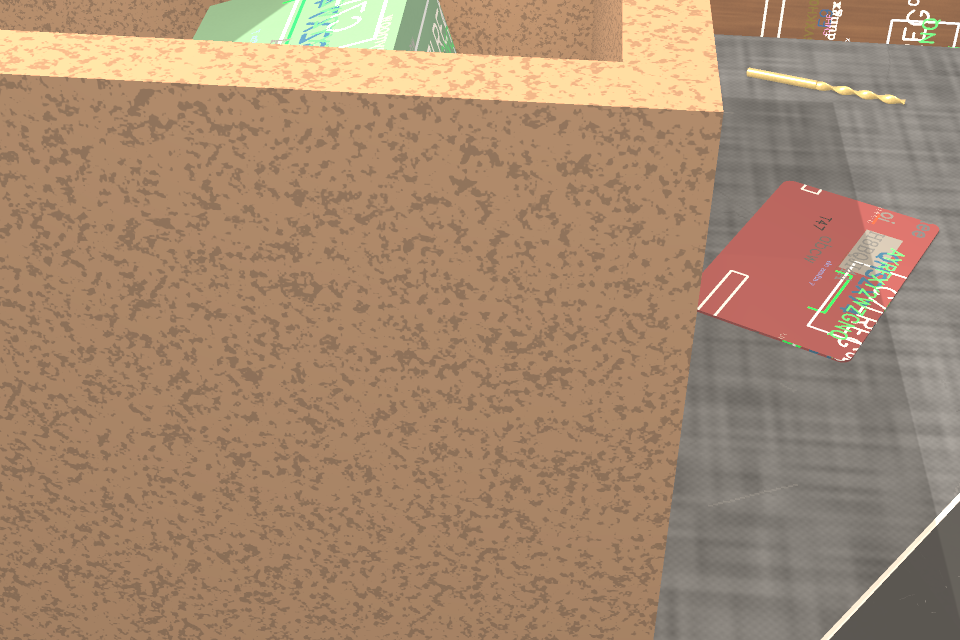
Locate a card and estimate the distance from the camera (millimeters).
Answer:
(814, 269), 456 millimeters

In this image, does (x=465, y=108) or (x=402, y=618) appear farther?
(x=402, y=618)

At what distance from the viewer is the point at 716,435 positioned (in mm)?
393

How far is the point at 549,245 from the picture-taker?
0.642ft

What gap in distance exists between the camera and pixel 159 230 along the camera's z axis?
199 mm

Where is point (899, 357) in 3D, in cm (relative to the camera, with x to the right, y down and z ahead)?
(12.0, 1.1, 42.3)

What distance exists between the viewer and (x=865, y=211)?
19.07 inches

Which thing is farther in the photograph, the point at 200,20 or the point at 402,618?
the point at 200,20

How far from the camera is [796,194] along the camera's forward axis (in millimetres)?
492

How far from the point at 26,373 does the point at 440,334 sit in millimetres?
62

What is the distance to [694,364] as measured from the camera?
418 mm

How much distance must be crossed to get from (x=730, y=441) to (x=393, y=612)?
17.2 centimetres

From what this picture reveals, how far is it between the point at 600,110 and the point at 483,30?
271mm

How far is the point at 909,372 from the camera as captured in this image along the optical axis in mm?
417

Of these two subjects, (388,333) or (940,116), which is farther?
(940,116)

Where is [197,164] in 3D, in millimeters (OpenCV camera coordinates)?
(-37, -20, 192)

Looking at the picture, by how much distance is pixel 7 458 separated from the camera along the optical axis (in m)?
0.226
